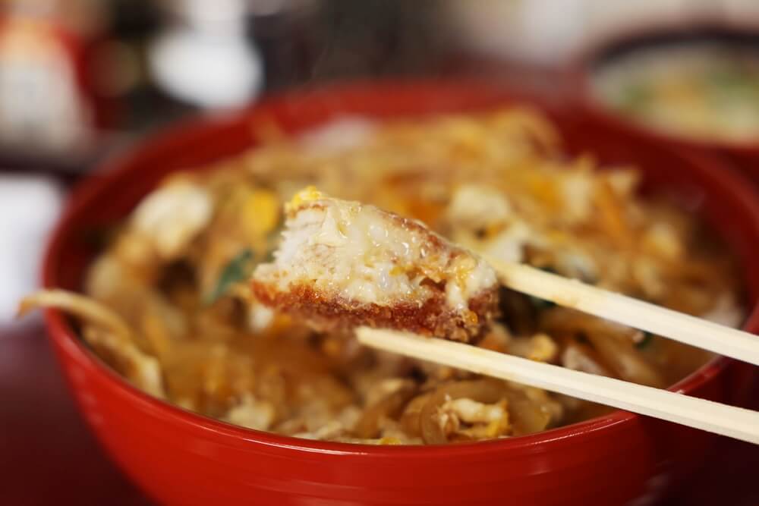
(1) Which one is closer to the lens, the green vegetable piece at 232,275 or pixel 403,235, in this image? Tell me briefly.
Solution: pixel 403,235
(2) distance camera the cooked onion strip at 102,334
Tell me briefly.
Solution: Somewhere near 24.0 centimetres.
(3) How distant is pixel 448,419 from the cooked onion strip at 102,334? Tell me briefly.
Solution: Estimated: 7.5 centimetres.
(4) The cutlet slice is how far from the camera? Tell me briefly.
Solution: About 19.9 centimetres.
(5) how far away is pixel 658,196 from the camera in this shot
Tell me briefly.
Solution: 29.9 centimetres, roughly.
